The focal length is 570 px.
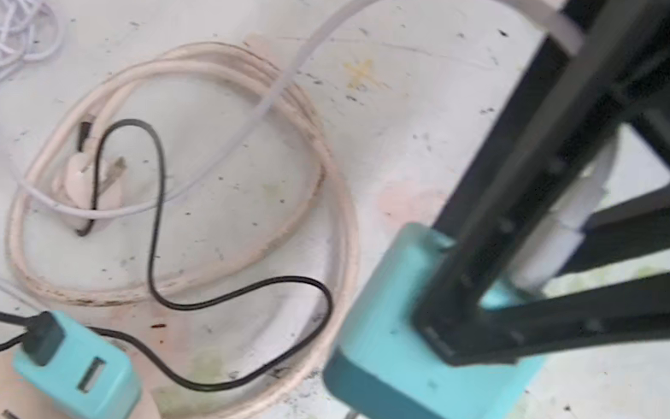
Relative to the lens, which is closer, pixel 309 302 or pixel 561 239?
pixel 561 239

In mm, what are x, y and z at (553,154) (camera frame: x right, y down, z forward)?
(39, -9, 122)

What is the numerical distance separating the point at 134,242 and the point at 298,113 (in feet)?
0.382

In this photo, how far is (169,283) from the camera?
27.7 cm

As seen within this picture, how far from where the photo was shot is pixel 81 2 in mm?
356

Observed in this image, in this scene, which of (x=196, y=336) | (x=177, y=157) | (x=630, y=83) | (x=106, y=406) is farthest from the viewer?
(x=177, y=157)

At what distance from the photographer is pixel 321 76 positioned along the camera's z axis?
1.189ft

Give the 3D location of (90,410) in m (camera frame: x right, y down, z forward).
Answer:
(-0.086, 0.066, 0.186)

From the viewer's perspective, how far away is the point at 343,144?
13.50 inches

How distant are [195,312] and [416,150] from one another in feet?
0.507

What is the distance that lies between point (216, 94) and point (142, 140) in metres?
0.053

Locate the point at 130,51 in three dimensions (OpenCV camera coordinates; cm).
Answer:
(-12.9, -9.3, 34.5)

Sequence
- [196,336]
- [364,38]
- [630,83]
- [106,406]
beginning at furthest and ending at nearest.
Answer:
[364,38] → [196,336] → [106,406] → [630,83]

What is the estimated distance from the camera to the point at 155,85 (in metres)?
0.338

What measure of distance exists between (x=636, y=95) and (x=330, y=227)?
21.2 cm

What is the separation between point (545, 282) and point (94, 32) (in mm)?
306

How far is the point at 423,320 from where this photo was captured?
0.142 metres

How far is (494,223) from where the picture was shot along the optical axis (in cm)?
13.0

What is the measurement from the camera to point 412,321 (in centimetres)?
14.5

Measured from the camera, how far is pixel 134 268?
0.284 meters

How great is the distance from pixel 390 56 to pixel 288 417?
21.7 centimetres

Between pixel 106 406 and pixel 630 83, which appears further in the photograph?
pixel 106 406

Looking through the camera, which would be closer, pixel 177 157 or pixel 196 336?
pixel 196 336
